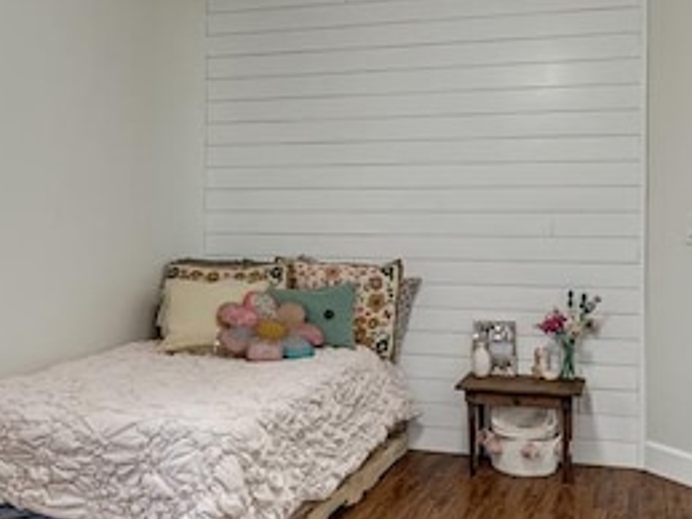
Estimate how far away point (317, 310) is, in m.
3.98
